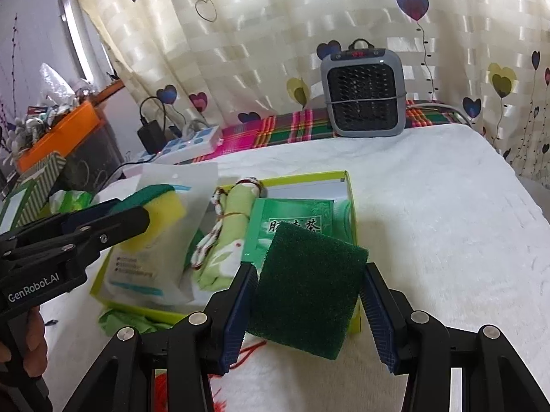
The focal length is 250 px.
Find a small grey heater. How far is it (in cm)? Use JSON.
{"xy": [363, 80], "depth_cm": 31.0}
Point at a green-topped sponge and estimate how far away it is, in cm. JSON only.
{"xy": [312, 275], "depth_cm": 10.8}
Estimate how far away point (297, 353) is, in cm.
16.2
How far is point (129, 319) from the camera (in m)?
0.178
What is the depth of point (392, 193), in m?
0.259
